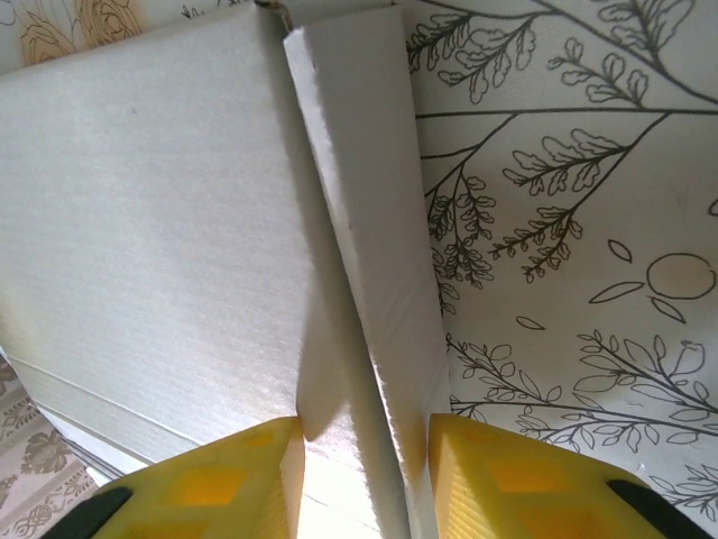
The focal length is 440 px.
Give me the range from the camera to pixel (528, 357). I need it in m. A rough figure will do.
The camera is 0.09 m from pixel (528, 357).

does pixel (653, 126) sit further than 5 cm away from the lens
Yep

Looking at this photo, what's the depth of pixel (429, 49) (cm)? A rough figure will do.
I'd say 7 cm.

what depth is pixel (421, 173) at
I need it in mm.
Somewhere near 85 mm.

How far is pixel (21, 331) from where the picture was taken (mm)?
Close to 193 mm.

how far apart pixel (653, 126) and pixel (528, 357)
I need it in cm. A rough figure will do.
Roughly 5 cm in a straight line.

